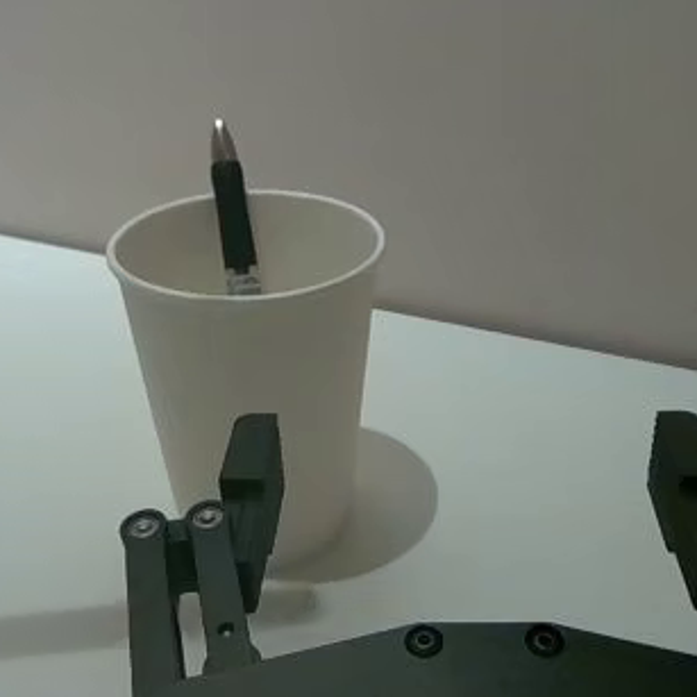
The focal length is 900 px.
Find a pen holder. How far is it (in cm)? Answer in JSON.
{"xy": [221, 357], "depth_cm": 26.1}
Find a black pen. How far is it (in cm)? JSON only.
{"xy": [228, 175], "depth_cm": 31.9}
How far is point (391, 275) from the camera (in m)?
0.486
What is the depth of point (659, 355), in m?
0.450
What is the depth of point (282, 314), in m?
0.257
